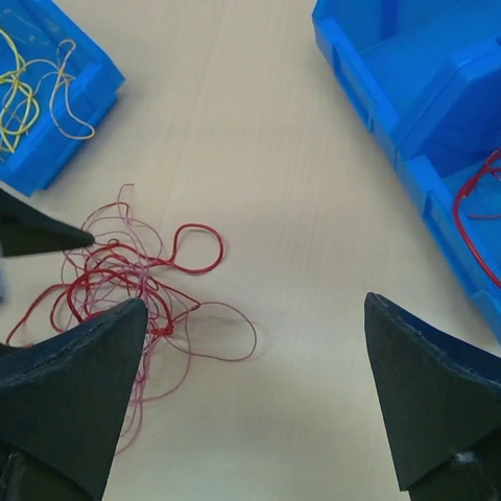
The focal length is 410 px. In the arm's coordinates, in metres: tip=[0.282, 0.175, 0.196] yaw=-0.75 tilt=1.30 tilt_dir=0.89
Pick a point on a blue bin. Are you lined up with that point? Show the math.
Blue bin: pixel (446, 78)
Where the gripper would land if lowered vertically: (318, 371)
Offset right in the image ≈ 0.099 m
Offset up in the image ≈ 0.149 m
Image right, in the arm's axes = (cos(yaw), sin(yaw)) = (cos(-0.75), sin(-0.75)) = (0.732, -0.682)
Image up, in the arm's axes = (-sin(yaw), cos(yaw)) = (0.682, 0.732)
Move = offset right × image right + offset up × image up = 0.099 × (0.732, -0.682) + 0.149 × (0.682, 0.732) = (0.174, 0.042) m
New position = tip + move = (0.282, 0.175) + (0.174, 0.042) = (0.456, 0.217) m
Distance to move = √(0.174² + 0.042²) = 0.179 m
Lined up (within 0.02 m)? 0.179 ≥ 0.02, so no
